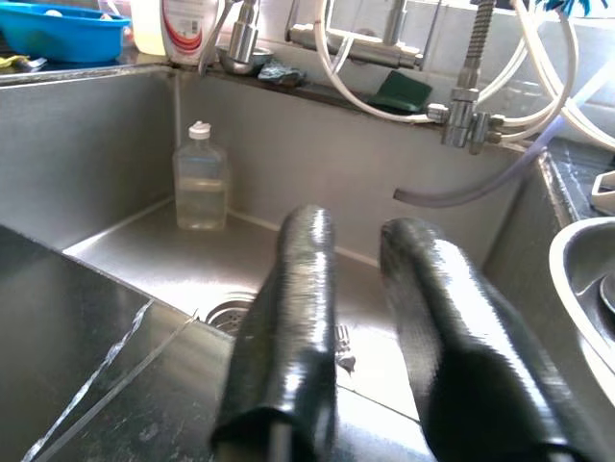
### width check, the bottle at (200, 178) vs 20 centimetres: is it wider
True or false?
false

